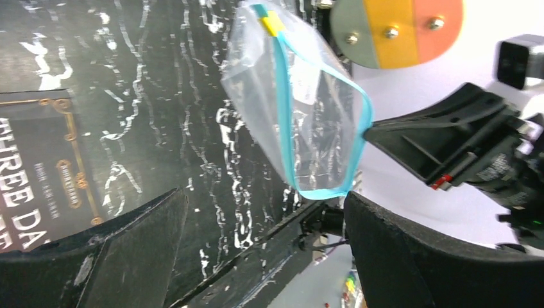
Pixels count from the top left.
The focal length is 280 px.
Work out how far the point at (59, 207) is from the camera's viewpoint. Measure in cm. Somewhere near 21.1 centimetres.
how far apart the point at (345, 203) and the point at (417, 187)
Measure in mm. I get 761 millimetres.
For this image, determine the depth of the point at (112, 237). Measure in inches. That's 3.1 inches.
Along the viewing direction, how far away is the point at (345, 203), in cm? 14.0 centimetres, roughly.
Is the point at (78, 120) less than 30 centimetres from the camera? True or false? True
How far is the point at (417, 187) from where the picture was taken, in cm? 79.0 centimetres from the camera.
